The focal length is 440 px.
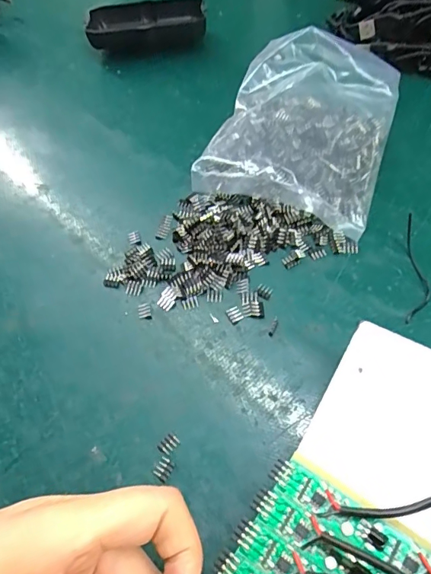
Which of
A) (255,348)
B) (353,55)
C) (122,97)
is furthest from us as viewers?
(122,97)

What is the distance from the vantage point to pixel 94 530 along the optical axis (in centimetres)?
14.5

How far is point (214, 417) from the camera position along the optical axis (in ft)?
0.757

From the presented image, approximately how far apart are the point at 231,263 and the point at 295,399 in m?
0.093

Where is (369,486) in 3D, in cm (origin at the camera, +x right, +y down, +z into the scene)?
(6.3, 8.1, 18.0)

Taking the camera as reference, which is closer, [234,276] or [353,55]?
[234,276]

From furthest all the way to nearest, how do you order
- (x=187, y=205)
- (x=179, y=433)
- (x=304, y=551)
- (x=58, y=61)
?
(x=58, y=61)
(x=187, y=205)
(x=179, y=433)
(x=304, y=551)

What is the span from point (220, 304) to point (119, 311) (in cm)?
6.3

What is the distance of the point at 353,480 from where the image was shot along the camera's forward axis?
7.12 inches

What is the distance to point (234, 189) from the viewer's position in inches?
12.10

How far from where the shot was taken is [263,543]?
16.9cm

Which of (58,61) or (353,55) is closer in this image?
(353,55)

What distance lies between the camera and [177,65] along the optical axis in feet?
1.334

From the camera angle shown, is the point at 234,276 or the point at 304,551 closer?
the point at 304,551

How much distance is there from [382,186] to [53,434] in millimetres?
263

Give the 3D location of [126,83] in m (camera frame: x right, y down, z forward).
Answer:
(-0.081, -0.185, 0.399)

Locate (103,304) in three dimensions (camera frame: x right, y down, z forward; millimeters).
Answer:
(-70, 11, 275)

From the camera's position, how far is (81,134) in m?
0.362

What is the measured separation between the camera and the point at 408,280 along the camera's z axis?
0.269m

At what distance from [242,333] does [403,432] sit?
100 mm

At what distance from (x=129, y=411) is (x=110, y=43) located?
0.352 metres

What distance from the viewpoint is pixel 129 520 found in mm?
150

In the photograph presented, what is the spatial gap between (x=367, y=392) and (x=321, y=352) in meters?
0.049
